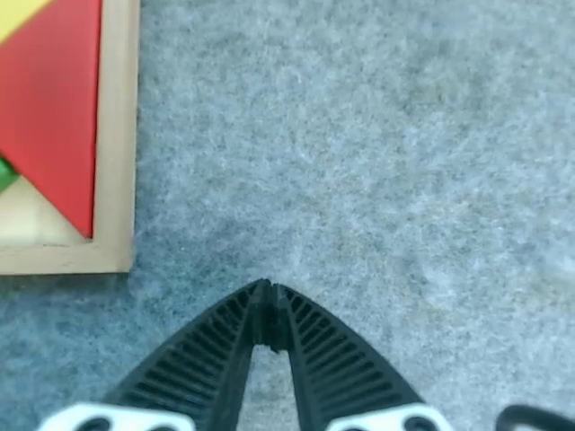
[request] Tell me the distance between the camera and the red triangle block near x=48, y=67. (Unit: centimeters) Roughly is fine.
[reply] Close to 13 centimetres.
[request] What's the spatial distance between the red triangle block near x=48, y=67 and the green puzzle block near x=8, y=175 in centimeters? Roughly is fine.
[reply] 4 centimetres or so.
